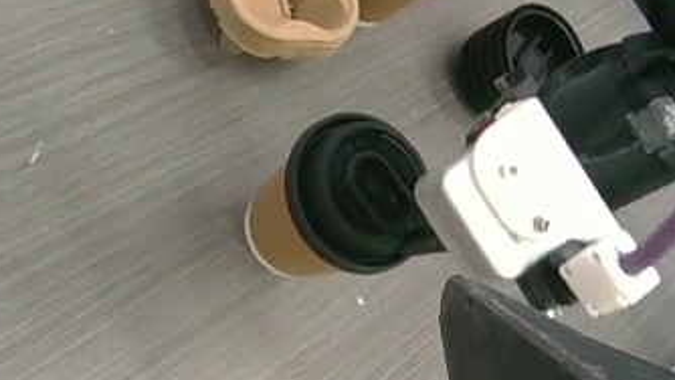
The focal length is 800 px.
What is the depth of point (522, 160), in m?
0.252
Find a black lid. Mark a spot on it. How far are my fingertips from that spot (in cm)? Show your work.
Where the fingertips would meet: at (210, 287), depth ≈ 14.9 cm
Black lid: at (354, 170), depth ≈ 41.9 cm
Forward = object depth − fingertip depth = 41.9 − 14.9 = 27.0 cm
Right of the fingertips ≈ 7.0 cm
Down from the fingertips ≈ -2.8 cm
Straight-line distance = √(forward² + right² + down²) = √(27.0² + 7.0² + (-2.8)²) = 28.0 cm
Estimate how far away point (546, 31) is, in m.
0.646
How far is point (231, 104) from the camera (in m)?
0.566
